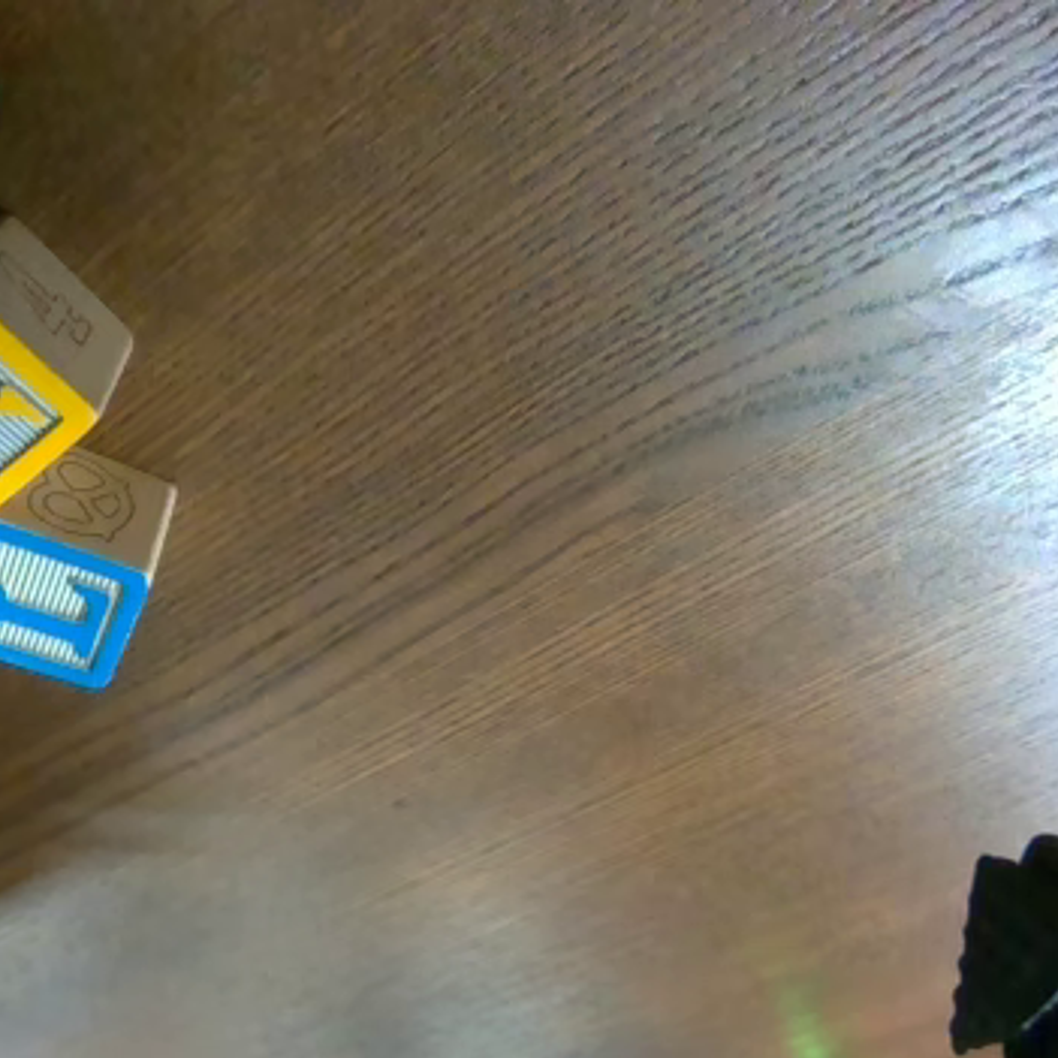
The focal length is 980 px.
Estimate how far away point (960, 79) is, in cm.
15.5
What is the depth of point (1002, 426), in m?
0.193
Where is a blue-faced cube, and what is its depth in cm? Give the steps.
Location: (55, 583)
Endpoints: (26, 666), (96, 458)
Apparent size = sqrt((96 - 26)**2 + (666 - 458)**2) = 219 px
Physical size ~ 4.0 cm
Depth = focal length * physical size / apparent size = 980 * 4.0 / 219 = 17.9 cm
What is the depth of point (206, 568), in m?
0.204
